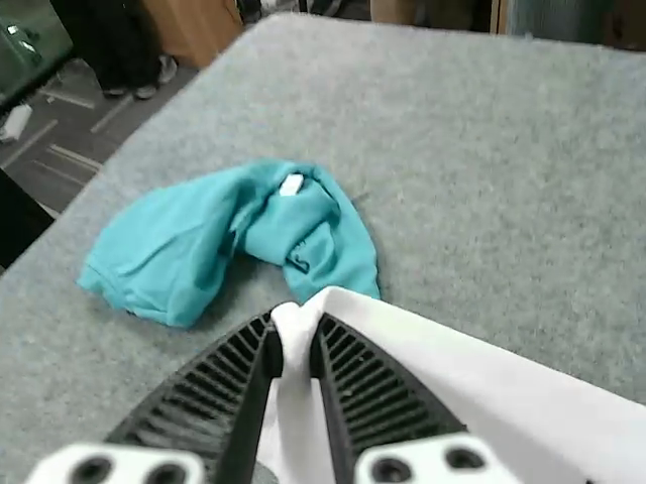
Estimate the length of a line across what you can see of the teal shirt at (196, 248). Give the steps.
Real span ≈ 21.4 cm
Edges: (84, 266), (361, 223)
Span in pixels = √((361 - 84)² + (266 - 223)²) = 280 px
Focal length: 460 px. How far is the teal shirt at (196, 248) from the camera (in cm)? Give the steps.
Distance from the camera = focal length · real span / span in pixels = 460 · 21.4 / 280 = 35.2 cm
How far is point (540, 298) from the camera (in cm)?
28.3
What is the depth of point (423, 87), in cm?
41.7
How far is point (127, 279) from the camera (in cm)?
32.7
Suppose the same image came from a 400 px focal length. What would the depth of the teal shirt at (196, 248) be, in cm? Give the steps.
Distance from the camera = focal length · real span / span in pixels = 400 · 21.4 / 280 = 30.6 cm
